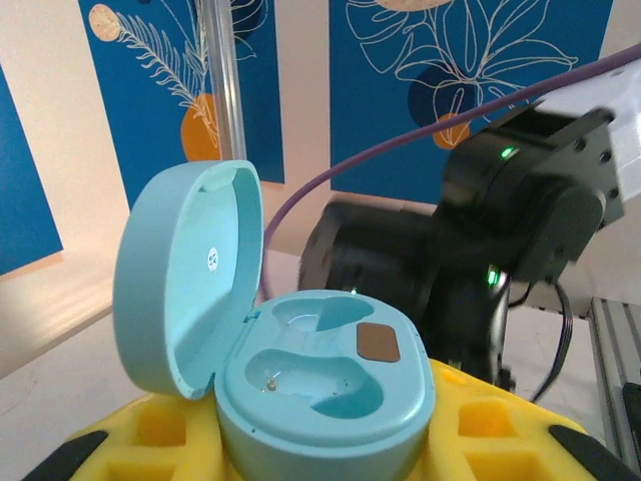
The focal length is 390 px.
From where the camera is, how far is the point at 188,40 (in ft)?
2.416

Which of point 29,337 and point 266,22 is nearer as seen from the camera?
point 29,337

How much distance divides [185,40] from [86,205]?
35.8cm

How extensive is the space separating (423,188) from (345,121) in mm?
195

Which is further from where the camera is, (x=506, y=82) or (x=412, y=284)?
(x=506, y=82)

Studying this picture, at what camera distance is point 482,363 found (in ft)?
0.705

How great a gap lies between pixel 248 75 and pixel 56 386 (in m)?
0.634

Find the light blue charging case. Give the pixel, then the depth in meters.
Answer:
(326, 376), 0.073 meters

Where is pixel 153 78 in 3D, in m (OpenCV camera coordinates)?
(-0.293, -0.279, 0.683)

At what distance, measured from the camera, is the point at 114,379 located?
1.696ft

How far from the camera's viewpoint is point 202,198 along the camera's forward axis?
0.079 m

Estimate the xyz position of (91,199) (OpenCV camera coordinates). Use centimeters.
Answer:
(-36.3, -6.1, 61.8)

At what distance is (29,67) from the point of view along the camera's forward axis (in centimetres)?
51.2

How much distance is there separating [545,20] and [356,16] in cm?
29.2

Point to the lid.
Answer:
(185, 276)

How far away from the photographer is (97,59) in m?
0.588

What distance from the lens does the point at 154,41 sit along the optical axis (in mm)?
671

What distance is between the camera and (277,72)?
30.43 inches

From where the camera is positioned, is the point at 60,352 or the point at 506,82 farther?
the point at 506,82
